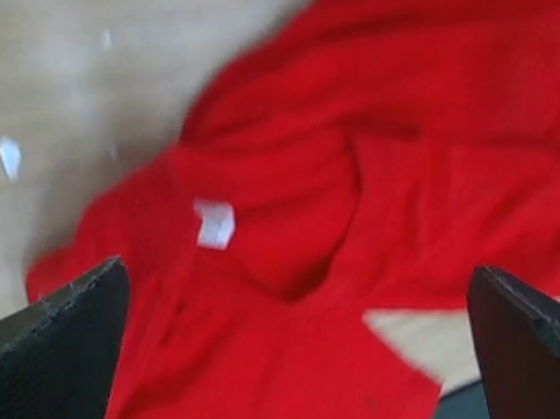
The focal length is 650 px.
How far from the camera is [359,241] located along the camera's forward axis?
361mm

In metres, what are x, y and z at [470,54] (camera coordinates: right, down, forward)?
(0.114, -0.092, 0.375)

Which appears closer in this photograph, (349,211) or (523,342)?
(523,342)

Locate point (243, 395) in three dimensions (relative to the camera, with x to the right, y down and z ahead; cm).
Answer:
(-2.1, 10.7, 37.5)

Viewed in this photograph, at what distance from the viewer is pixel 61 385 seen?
111mm

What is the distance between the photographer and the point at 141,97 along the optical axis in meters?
0.321

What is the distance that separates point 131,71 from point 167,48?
0.069ft

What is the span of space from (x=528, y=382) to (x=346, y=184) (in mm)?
248

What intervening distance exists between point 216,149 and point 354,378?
174mm

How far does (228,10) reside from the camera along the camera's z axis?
32.6cm

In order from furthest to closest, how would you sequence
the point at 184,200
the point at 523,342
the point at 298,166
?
the point at 298,166
the point at 184,200
the point at 523,342

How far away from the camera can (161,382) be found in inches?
13.89

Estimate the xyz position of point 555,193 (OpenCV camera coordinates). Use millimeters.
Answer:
(184, -10, 419)

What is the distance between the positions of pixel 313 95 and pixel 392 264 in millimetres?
107

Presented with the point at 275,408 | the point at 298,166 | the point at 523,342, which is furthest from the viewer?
the point at 275,408

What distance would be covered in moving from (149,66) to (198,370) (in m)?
0.166

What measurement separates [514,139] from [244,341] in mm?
211

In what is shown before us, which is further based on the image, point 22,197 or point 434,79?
point 434,79

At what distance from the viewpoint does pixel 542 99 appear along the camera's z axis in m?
0.403

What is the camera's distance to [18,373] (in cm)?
9.5

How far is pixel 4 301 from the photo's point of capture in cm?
31.9

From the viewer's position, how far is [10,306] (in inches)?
12.64

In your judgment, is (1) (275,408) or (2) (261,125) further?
(1) (275,408)
